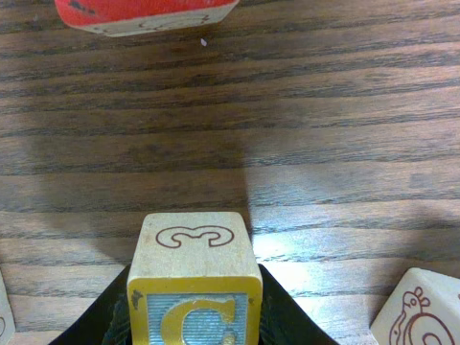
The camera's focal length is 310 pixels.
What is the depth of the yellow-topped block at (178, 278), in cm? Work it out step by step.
Real size ≈ 2.9 cm
Endpoints: (128, 278), (261, 278)
Size in the image = 261 − 128 = 133 px
Distance from the camera = focal length × real size / size in the image = 310 × 2.9 / 133 = 6.8 cm
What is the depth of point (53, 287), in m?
0.103
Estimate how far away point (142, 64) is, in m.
0.079
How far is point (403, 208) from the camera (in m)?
0.094
